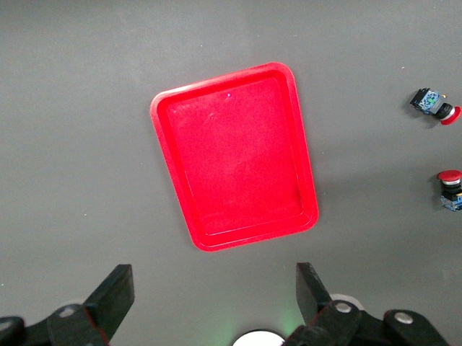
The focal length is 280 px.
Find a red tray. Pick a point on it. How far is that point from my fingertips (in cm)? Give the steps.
Where the fingertips would meet: at (215, 281), depth ~ 16.4 cm
Red tray: at (229, 131), depth ~ 54.2 cm
Ahead = object depth - fingertip depth = 54.2 - 16.4 = 37.8 cm
Right of the fingertips ~ 0.4 cm
Down from the fingertips ~ -14.8 cm
Straight-line distance = sqrt(ahead**2 + right**2 + down**2) = sqrt(37.8**2 + 0.4**2 + (-14.8)**2) = 40.6 cm
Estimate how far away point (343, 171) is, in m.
0.57
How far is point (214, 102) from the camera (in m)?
0.53
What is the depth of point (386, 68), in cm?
51.0
